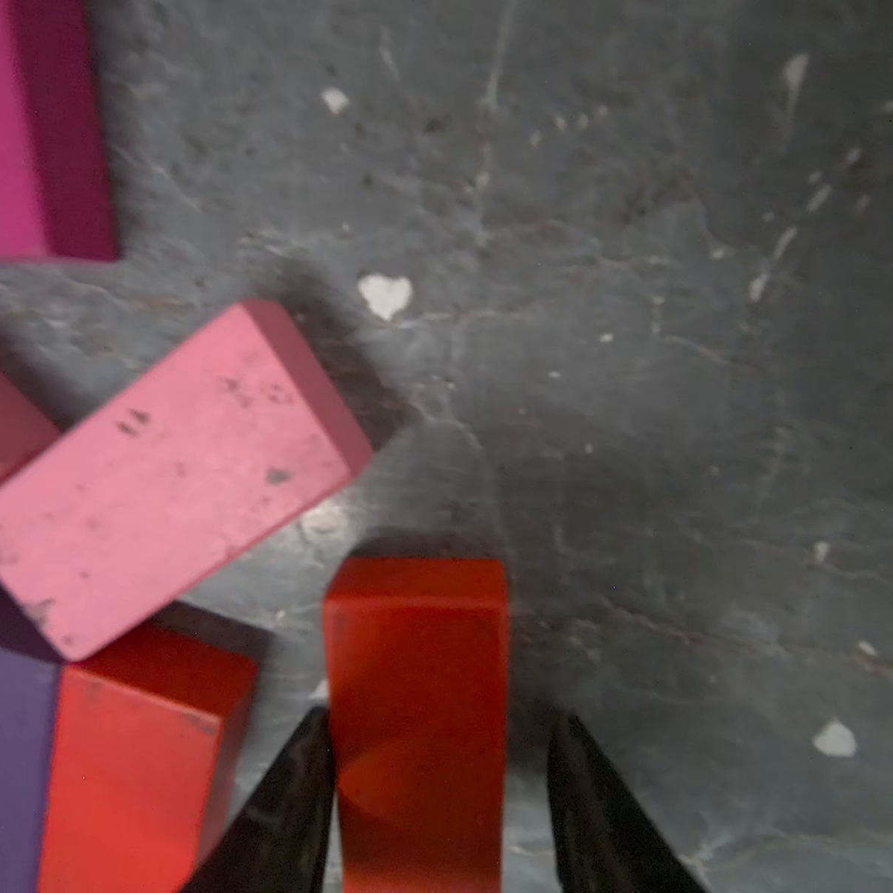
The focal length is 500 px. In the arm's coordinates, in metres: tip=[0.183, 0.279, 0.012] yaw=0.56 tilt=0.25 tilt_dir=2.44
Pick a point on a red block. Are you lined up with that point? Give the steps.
Red block: at (417, 615)
Spot straight below the gripper: (451, 732)
Error right in the picture ≈ -0.004 m
Error up in the picture ≈ 0.029 m
Picture right, in the arm's axes = (cos(yaw), sin(yaw)) = (cos(0.56), sin(0.56)) = (0.847, 0.531)
Picture up, in the arm's axes = (-sin(yaw), cos(yaw)) = (-0.531, 0.847)
Move = error right × picture right + error up × picture up = -0.004 × (0.847, 0.531) + 0.029 × (-0.531, 0.847) = (-0.019, 0.022) m
Goal = tip + move = (0.183, 0.279) + (-0.019, 0.022) = (0.164, 0.301) m
Length of the move = √((-0.019)² + 0.022²) = 0.029 m
Lined up (within 0.02 m)? 0.029 ≥ 0.02, so no
